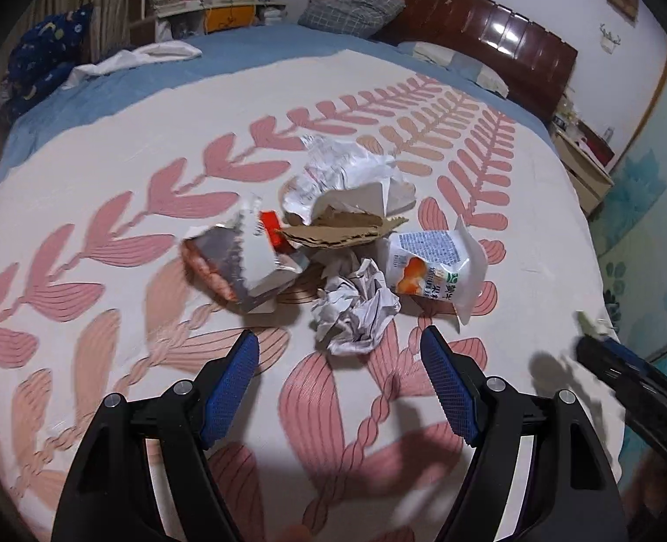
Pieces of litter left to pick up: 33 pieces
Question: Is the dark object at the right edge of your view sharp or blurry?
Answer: It looks blurry, unlike the crumpled paper in the middle of the view.

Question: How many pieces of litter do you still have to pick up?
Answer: I still have 33 pieces of litter to pick up.

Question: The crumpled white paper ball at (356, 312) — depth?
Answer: 13 cm

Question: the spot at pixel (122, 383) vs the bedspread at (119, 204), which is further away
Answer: the bedspread at (119, 204)

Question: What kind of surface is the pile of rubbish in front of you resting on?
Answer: It is resting on a bed covered with a white spread that has a pink and tan leaf pattern.

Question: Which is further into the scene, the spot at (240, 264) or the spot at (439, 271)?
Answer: the spot at (439, 271)

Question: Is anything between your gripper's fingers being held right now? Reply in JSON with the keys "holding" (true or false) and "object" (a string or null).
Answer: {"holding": false, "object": null}

